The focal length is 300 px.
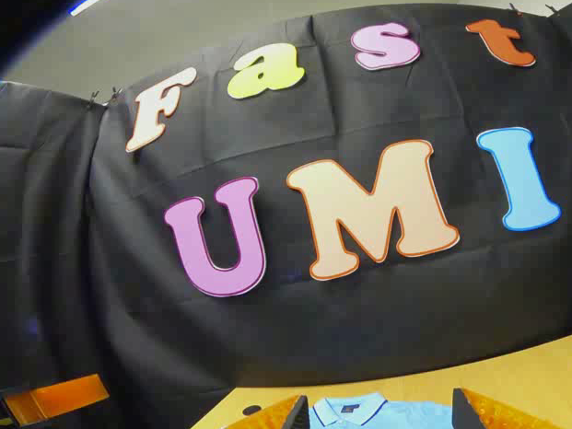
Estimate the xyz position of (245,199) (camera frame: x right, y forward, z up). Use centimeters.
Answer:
(-10.1, 72.2, 4.4)

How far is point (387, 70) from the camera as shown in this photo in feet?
2.235

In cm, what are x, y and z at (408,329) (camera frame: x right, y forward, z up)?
(27.8, 59.2, -30.3)

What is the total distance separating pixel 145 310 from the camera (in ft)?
2.426

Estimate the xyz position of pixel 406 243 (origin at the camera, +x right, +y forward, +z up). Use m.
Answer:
(0.268, 0.613, -0.070)

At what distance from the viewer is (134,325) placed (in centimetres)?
72.4

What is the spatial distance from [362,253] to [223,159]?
0.460m

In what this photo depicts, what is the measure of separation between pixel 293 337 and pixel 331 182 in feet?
1.441

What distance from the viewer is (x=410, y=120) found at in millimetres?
647

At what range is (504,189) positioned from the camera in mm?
556

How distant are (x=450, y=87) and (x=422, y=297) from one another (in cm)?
62.6

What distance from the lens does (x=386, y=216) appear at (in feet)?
2.077

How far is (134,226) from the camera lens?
2.588 ft

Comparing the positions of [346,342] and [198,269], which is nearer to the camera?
[346,342]

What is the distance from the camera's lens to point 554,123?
52.3 centimetres

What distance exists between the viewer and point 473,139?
595mm

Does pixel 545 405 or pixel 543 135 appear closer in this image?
pixel 545 405

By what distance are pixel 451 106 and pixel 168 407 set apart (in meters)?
1.284

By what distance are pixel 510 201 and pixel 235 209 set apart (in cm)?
67.2

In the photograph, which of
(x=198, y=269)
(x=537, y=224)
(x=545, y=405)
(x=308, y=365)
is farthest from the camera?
(x=198, y=269)

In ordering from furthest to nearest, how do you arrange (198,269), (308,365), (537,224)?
(198,269), (308,365), (537,224)

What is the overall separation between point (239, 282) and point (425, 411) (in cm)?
54.4

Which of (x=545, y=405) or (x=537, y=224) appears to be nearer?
(x=545, y=405)
